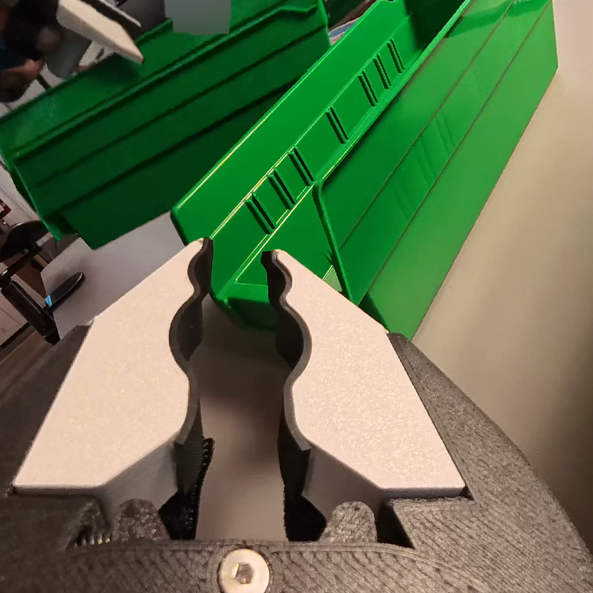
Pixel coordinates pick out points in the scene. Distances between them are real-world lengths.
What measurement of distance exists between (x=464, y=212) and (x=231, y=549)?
0.22 m

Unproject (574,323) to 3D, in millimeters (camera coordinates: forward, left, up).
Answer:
(180, -106, -10)

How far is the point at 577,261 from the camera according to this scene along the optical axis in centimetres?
20.1

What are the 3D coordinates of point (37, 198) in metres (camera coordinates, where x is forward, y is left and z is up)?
(0.320, 0.215, 0.081)

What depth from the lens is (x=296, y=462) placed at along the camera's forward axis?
74 mm

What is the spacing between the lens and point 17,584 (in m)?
0.05

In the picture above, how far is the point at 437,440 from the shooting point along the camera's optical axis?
7.6 cm

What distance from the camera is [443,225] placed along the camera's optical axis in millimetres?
220

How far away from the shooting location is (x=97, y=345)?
8.5 centimetres

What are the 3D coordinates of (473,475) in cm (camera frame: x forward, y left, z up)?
(7.2, -2.7, -2.8)

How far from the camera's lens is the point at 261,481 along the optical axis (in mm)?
195

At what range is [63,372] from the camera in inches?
3.06

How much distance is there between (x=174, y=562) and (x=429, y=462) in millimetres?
43

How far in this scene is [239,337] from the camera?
0.933 ft
